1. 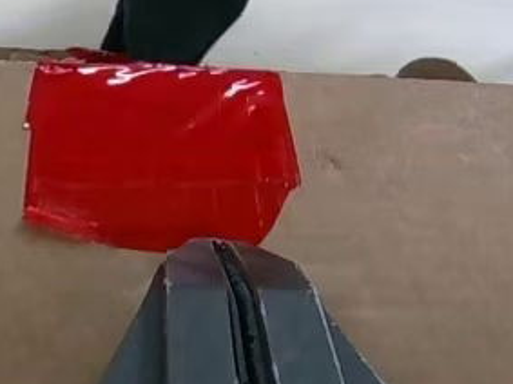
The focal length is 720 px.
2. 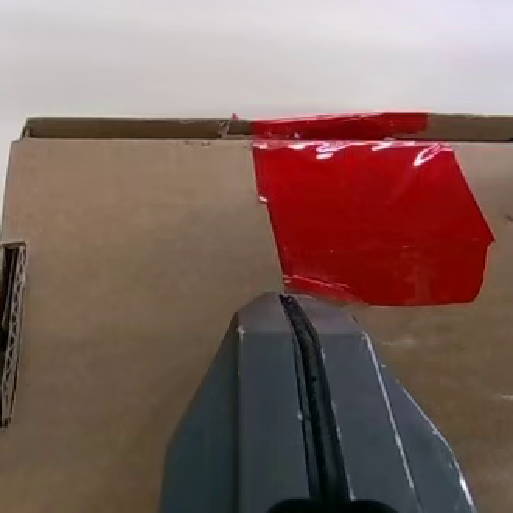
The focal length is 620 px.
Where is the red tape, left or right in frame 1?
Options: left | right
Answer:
left
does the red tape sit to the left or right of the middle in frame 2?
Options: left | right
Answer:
right
